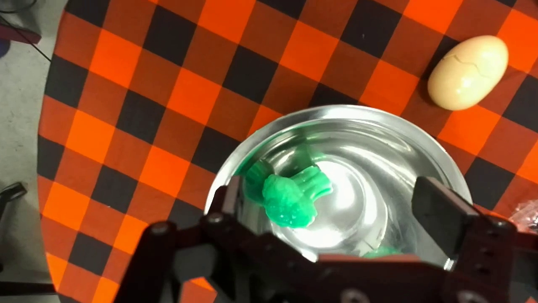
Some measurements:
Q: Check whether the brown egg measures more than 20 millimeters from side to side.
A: yes
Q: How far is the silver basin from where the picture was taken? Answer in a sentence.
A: Judging by eye, the silver basin is 210 millimeters from the camera.
